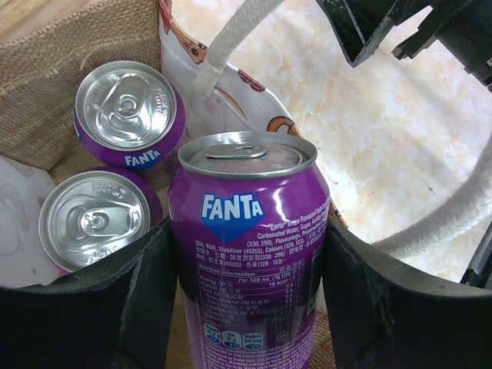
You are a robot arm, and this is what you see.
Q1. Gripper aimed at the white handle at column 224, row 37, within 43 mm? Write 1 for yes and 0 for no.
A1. 0

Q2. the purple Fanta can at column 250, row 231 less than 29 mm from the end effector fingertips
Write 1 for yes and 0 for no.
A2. 0

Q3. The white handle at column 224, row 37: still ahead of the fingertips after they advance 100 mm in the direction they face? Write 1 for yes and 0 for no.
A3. 0

